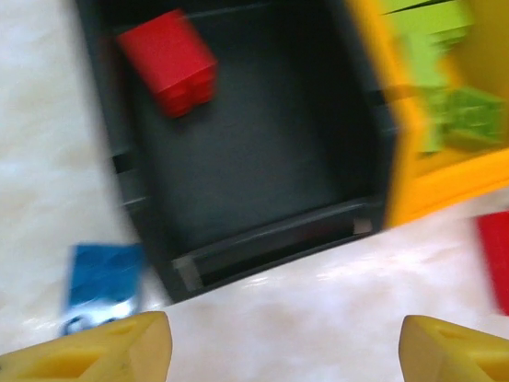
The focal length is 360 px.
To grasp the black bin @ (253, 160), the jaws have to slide left.
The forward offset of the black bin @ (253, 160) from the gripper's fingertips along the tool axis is 13.9 cm.
